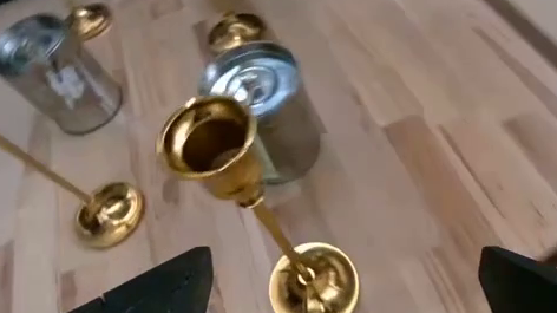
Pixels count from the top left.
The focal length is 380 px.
In the real world, how wide is the silver can at 35,54? 0.071 metres
How far from the camera would you say the silver can at 35,54 is? 0.334 metres
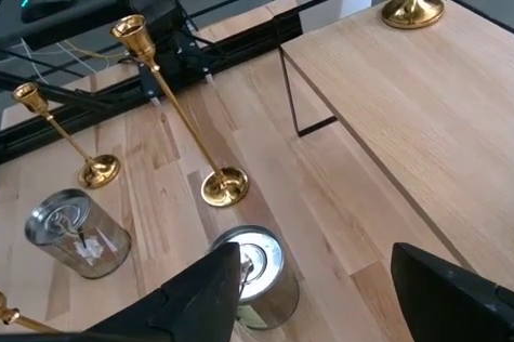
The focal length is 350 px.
How far from the camera would you say the silver can at 71,228 is? 0.379 metres
